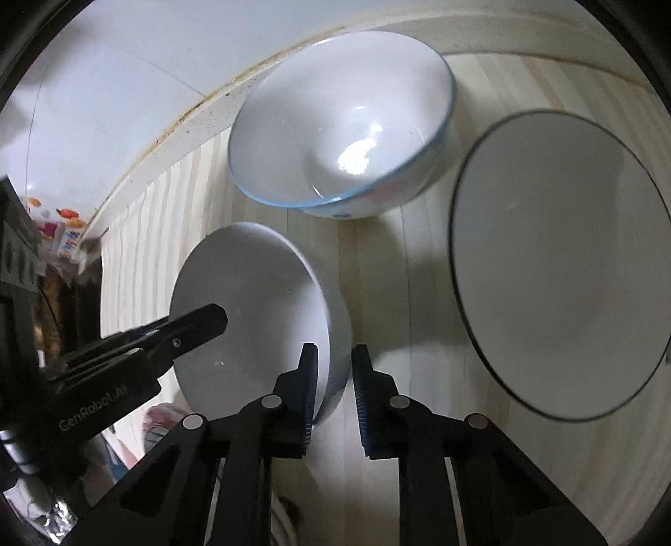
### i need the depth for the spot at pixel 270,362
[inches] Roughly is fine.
Approximately 6 inches.

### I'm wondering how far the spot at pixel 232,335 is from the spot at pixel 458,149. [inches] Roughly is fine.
Approximately 7 inches.

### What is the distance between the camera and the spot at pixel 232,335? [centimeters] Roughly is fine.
Approximately 16 centimeters.

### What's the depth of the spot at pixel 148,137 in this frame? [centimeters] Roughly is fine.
Approximately 21 centimeters.

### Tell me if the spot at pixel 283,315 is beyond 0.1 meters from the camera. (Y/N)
Y.

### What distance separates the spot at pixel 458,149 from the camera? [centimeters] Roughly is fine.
Approximately 13 centimeters.

